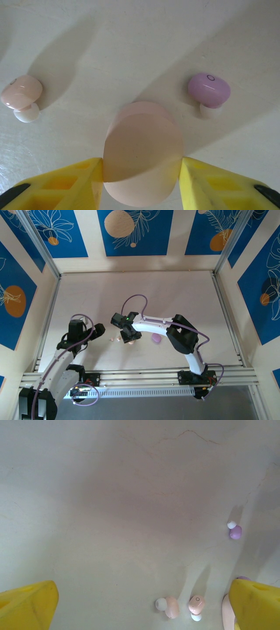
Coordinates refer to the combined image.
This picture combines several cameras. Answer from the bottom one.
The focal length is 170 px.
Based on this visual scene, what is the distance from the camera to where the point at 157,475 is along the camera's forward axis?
0.202 m

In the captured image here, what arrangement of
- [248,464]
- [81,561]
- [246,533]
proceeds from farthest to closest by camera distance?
[248,464]
[246,533]
[81,561]

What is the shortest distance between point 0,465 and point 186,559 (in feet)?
0.653

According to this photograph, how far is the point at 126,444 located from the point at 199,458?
0.116 metres

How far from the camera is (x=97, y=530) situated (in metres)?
0.158

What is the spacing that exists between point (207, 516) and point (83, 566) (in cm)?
17.4

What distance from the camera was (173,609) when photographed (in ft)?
0.566

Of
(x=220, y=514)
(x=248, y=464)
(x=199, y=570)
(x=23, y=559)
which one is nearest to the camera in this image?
(x=23, y=559)

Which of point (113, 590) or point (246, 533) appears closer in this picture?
point (113, 590)

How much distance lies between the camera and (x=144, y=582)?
17.6 centimetres

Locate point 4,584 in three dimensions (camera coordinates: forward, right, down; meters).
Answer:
(0.120, -0.096, 0.043)

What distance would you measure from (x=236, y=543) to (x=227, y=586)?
2.63 inches

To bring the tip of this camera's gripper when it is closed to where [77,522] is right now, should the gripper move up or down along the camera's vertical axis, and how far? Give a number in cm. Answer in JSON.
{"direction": "up", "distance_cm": 3.6}

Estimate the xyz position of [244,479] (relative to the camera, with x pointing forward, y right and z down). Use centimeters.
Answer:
(29.8, 18.3, -7.9)

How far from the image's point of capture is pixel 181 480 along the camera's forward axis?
22.1 centimetres

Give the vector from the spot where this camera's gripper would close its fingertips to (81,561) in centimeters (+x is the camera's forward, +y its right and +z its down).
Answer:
(5.4, -5.2, -0.3)

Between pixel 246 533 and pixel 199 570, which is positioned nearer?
pixel 199 570

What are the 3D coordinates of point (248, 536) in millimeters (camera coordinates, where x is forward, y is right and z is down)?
(280, 176, 19)

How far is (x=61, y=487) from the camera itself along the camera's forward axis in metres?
0.148

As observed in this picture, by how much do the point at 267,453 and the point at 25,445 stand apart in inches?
16.82

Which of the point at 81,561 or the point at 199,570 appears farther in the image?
the point at 199,570

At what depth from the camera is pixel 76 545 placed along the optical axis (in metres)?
0.148

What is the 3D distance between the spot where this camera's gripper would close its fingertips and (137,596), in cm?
8.4

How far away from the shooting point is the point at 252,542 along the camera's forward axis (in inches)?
11.20

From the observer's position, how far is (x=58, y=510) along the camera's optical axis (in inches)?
5.68

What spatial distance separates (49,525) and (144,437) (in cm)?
14.4

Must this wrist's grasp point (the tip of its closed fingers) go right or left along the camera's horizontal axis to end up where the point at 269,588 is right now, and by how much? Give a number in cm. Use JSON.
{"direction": "right", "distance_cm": 5.7}
